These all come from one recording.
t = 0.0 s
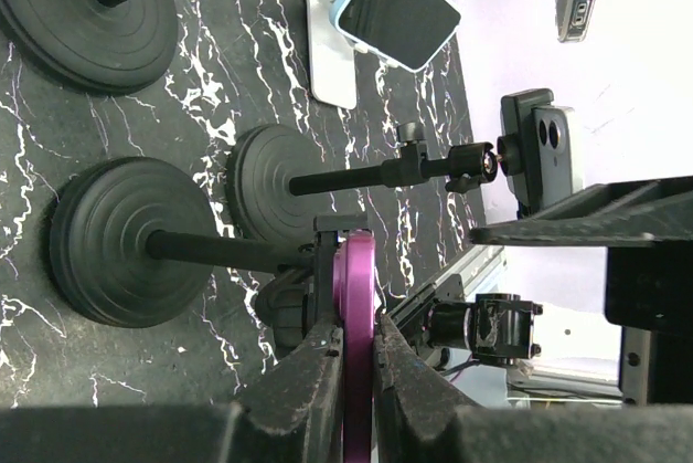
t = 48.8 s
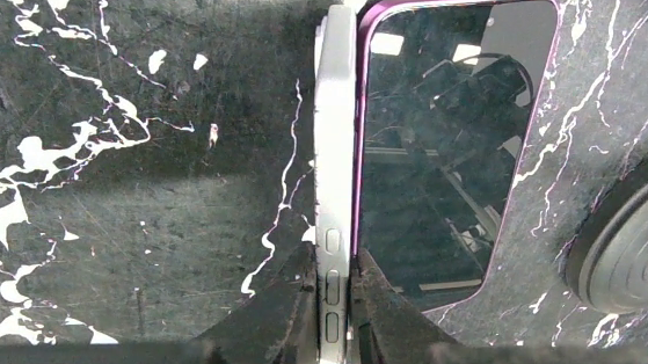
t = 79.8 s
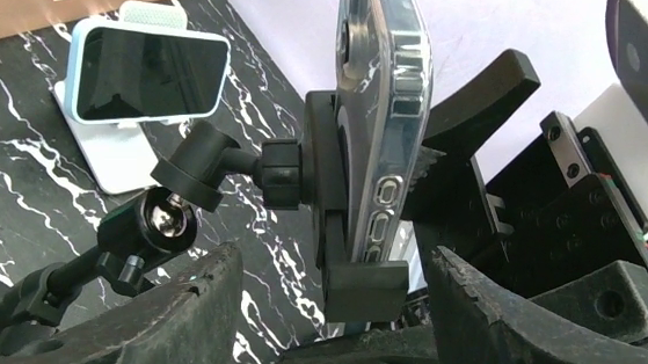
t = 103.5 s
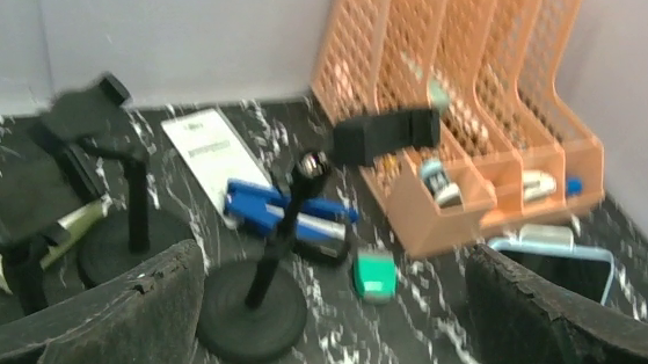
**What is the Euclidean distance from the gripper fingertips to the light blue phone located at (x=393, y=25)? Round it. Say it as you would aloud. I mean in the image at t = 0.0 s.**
Thirty-seven centimetres

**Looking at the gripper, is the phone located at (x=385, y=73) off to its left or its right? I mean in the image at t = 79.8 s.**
Right

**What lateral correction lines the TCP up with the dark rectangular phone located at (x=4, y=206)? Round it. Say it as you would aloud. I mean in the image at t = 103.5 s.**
Seventeen centimetres left

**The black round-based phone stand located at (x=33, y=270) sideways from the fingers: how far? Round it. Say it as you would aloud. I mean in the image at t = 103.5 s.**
Twenty centimetres left

